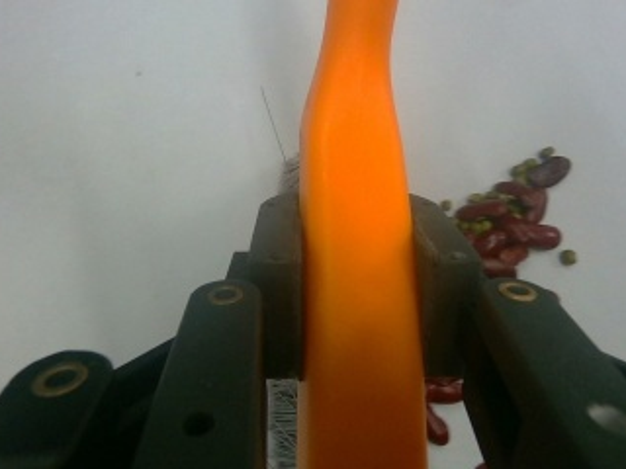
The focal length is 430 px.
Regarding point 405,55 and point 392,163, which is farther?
point 405,55

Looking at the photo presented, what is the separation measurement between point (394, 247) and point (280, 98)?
0.340 feet

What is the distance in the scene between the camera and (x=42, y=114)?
17.2 cm

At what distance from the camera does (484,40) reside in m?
0.174

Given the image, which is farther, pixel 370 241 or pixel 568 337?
pixel 370 241

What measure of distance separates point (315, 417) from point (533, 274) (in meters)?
0.103

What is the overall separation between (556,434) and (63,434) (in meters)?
0.059

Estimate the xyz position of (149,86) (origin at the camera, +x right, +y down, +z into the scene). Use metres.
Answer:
(-0.067, -0.060, 0.173)

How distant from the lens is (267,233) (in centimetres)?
9.0

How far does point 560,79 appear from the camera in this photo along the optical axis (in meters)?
0.168

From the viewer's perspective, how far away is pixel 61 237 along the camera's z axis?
15.6 centimetres

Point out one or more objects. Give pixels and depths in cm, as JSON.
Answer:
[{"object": "beans", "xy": [511, 223], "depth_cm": 15.0}]

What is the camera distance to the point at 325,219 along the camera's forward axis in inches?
3.55

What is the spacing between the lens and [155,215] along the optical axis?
0.515 ft

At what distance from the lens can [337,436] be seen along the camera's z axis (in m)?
0.078

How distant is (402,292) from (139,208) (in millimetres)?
112

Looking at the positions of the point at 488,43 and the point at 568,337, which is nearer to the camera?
the point at 568,337

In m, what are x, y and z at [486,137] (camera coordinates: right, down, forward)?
(0.066, -0.037, 0.161)
